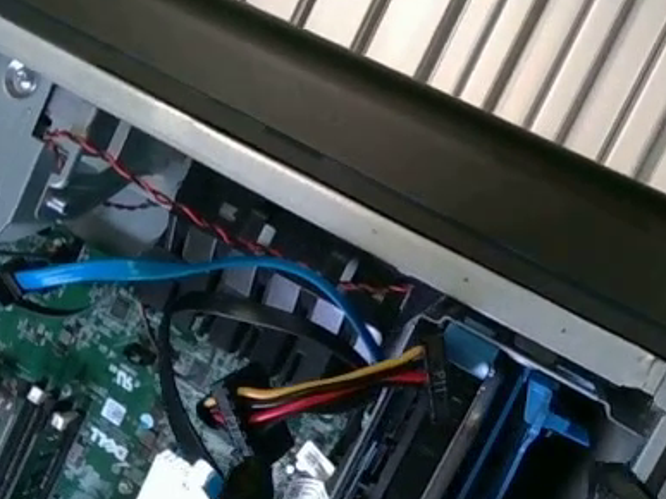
the blue carriers at (x=513, y=441) depth value: 21.5 centimeters
camera-to-spot at (x=448, y=169) distance: 17.8 centimeters
farthest of the spot at (x=128, y=353) and the slatted table at (x=599, y=0): the spot at (x=128, y=353)
the blue carriers at (x=513, y=441)–the slatted table at (x=599, y=0) distance: 22.6 centimeters
the spot at (x=594, y=214) depth estimate: 16.7 centimeters
proximity winner the spot at (x=613, y=141) vs the spot at (x=620, y=283): the spot at (x=620, y=283)
3D distance between the spot at (x=128, y=353) and the spot at (x=613, y=141): 27.5 centimeters
the spot at (x=585, y=19) vs the spot at (x=541, y=267) nearer camera: the spot at (x=541, y=267)
